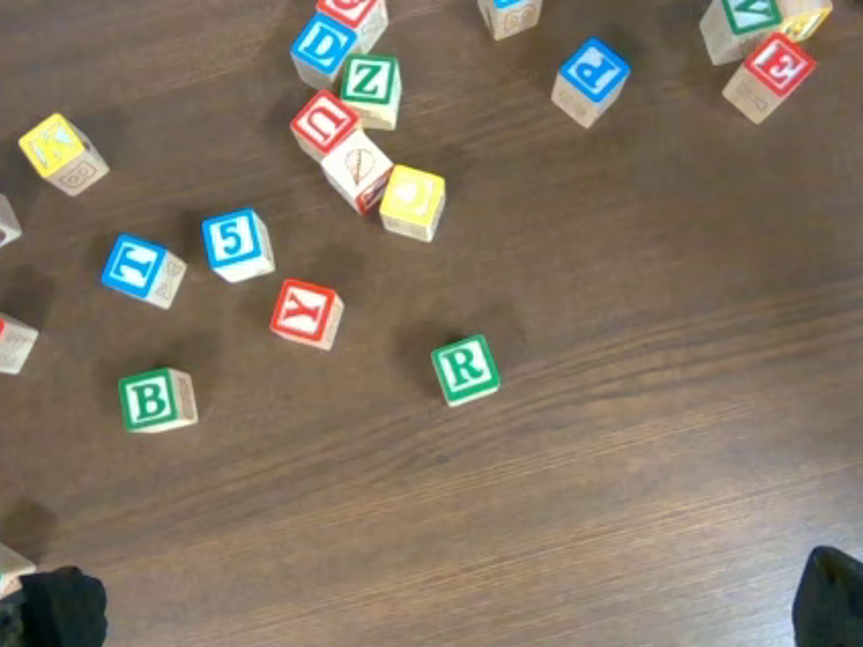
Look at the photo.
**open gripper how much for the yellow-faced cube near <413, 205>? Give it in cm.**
The width across the yellow-faced cube near <413, 205> works out to 3.2 centimeters.

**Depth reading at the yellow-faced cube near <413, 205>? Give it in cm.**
The camera is separated from the yellow-faced cube near <413, 205> by 37.2 centimeters.

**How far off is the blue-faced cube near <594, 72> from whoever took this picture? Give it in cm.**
The camera is separated from the blue-faced cube near <594, 72> by 37.6 centimeters.

